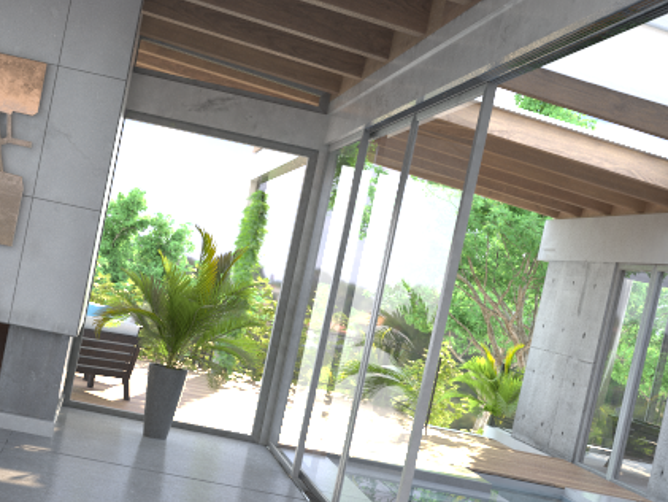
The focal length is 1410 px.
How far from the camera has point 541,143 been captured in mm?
14369

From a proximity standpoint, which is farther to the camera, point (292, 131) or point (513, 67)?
point (292, 131)

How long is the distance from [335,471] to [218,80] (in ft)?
14.3

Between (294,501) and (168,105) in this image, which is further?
(168,105)

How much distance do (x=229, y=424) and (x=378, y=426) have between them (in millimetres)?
4286

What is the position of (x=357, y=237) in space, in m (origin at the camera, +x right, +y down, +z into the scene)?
(0.18, -0.10, 10.70)

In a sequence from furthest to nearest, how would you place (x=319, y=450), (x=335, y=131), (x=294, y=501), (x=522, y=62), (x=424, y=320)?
1. (x=335, y=131)
2. (x=319, y=450)
3. (x=294, y=501)
4. (x=424, y=320)
5. (x=522, y=62)

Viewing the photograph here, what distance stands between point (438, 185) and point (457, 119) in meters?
0.39

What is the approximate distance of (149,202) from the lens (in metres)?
12.5

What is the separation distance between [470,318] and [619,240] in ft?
69.2

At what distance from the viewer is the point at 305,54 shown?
434 inches

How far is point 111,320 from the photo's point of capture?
12.4m

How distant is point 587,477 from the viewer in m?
15.7

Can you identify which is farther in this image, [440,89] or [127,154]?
[127,154]

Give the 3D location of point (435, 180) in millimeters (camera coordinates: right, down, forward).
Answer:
(596, -412, 8453)

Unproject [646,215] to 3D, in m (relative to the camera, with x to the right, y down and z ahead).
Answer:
(3.58, -0.39, 16.57)

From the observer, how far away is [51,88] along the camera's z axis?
33.6ft

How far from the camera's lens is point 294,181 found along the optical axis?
12.7m

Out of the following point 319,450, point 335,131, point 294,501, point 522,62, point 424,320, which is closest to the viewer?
point 522,62

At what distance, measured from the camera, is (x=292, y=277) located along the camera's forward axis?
41.5 ft

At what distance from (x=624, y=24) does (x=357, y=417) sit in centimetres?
417

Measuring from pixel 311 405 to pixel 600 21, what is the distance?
564 centimetres

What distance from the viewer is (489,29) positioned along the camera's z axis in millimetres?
7293
